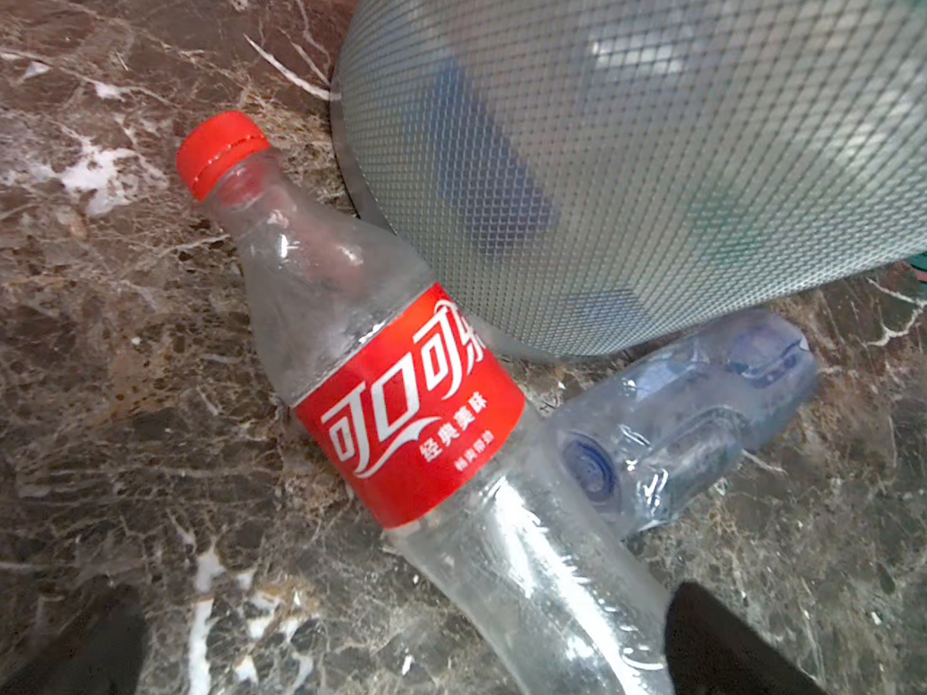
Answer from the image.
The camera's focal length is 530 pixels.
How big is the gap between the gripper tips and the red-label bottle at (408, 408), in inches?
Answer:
2.4 in
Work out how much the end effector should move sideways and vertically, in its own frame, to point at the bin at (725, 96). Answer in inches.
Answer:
right by 3.1 in; up by 2.9 in
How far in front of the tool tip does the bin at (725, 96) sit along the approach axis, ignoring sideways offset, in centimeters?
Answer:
7.2 cm
